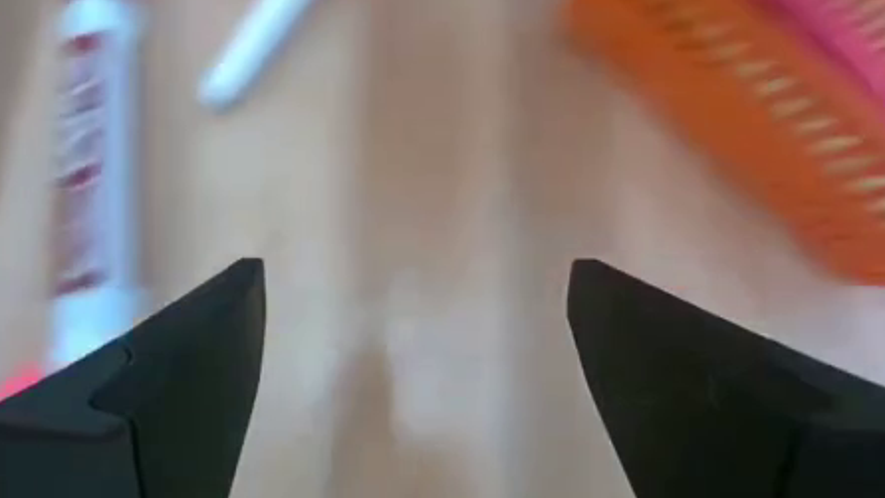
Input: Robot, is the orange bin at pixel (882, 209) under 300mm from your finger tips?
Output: Yes
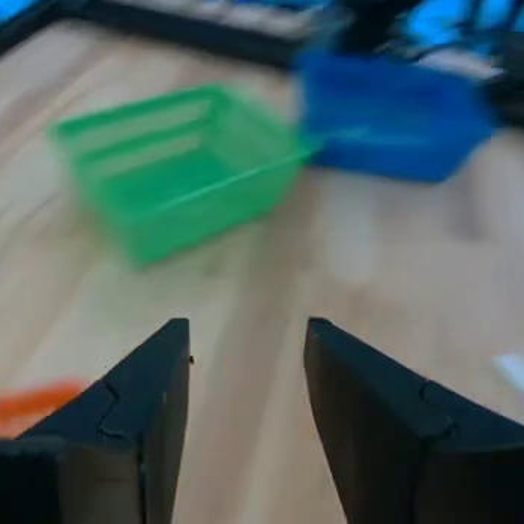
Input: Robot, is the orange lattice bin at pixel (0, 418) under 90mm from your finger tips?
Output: No
